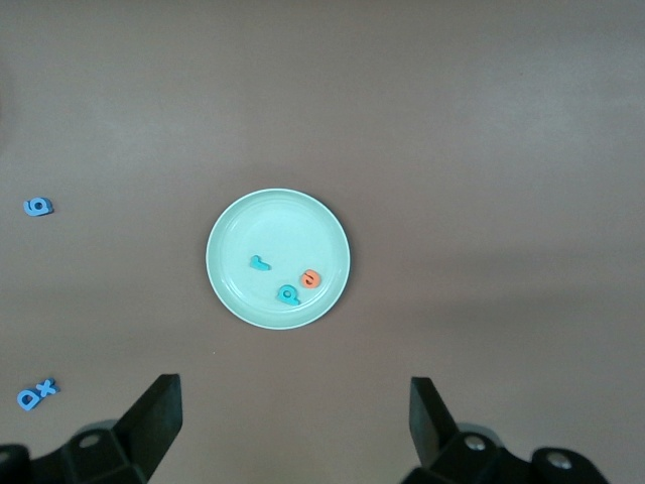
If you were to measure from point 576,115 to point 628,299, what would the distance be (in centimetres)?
28.2

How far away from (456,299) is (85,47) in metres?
0.624

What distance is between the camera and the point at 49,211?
21.69 inches

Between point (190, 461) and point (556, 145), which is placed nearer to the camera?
point (556, 145)

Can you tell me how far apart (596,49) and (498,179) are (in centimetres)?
20.9

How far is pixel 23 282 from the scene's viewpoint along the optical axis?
573 millimetres

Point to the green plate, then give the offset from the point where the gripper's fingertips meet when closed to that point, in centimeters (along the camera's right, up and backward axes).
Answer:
[247, 229], offset (-9.8, 8.0, -38.6)

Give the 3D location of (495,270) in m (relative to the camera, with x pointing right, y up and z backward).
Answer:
(0.248, -0.040, -0.566)

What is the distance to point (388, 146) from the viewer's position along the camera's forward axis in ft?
1.768

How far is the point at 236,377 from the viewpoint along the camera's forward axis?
59.5cm

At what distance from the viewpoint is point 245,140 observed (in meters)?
0.539

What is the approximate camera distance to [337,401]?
60.0 cm

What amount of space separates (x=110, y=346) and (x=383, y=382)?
420mm

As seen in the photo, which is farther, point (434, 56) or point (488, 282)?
point (488, 282)

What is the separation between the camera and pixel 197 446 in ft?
2.016

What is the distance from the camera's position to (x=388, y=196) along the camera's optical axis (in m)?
0.550

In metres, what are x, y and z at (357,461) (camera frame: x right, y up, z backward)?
(0.051, -0.346, -0.615)

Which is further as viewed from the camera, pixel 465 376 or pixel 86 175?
pixel 465 376
